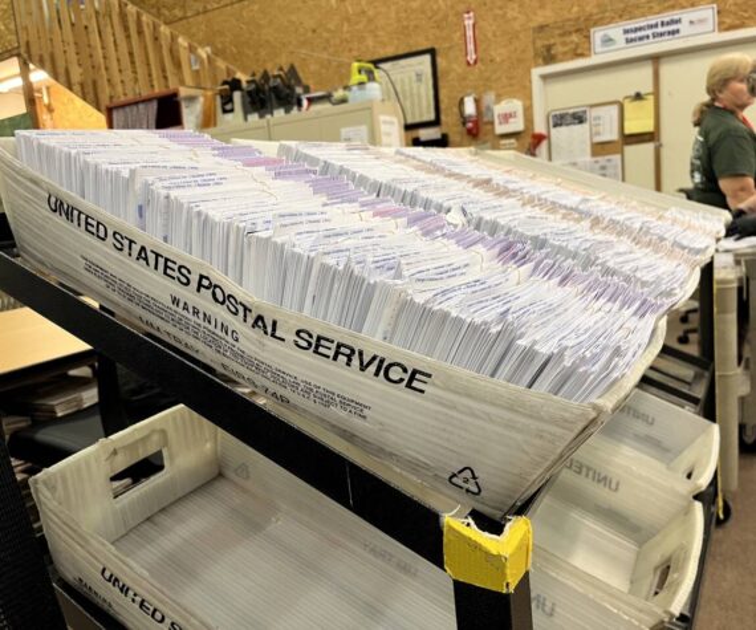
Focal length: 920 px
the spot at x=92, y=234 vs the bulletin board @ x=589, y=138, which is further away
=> The bulletin board @ x=589, y=138.
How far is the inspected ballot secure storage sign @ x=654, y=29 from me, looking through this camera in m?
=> About 4.36 metres.
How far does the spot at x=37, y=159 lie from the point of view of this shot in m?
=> About 1.63 metres.
